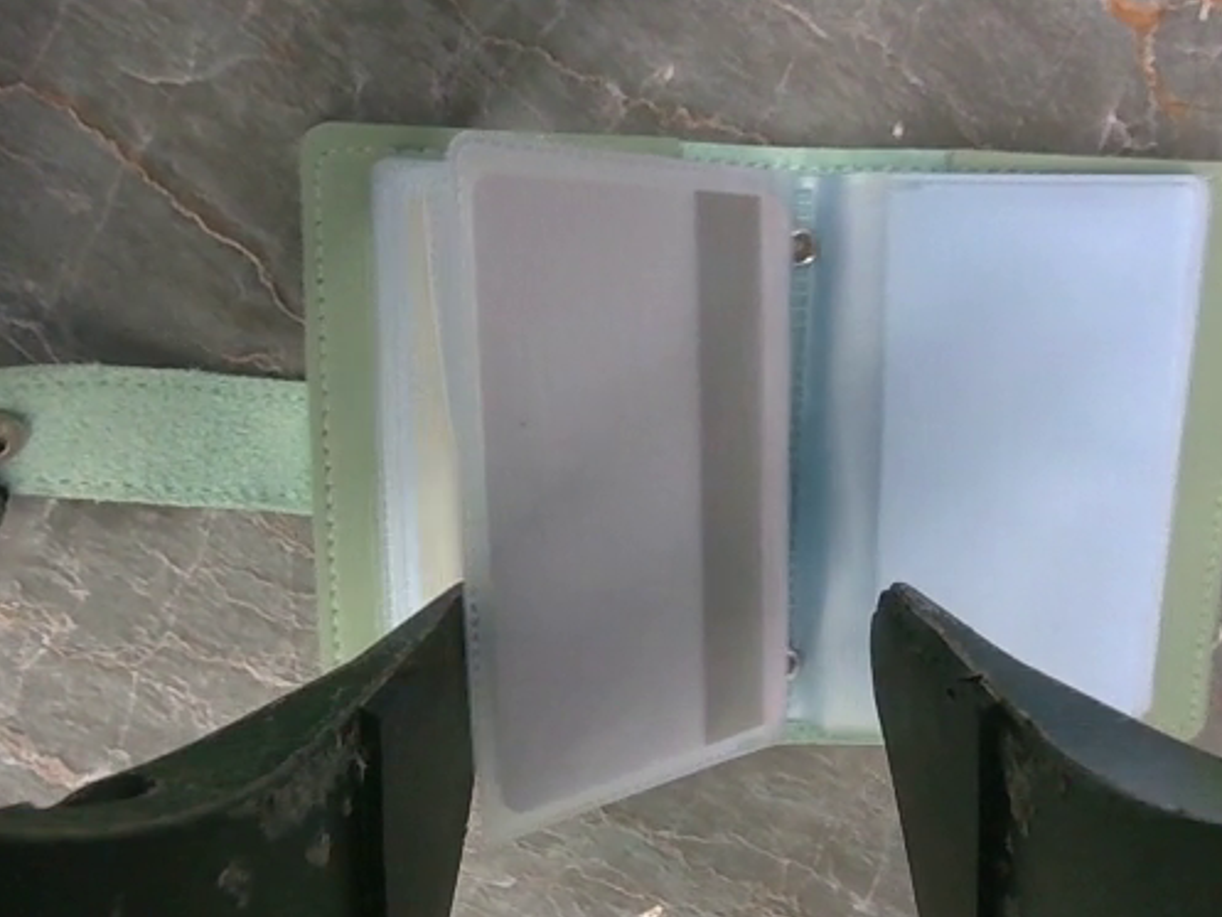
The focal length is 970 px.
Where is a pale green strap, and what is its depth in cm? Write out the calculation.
Location: (148, 438)
Opposite edges: (109, 499), (117, 366)
Span in the image = √((117 - 109)² + (499 - 366)²) = 133 px
Actual span ≈ 2.1 cm
Distance = focal length · actual span / span in the image = 970 · 2.1 / 133 = 15.3 cm
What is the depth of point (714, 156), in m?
0.157
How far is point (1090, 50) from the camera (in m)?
0.162
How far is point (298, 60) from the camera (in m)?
0.147
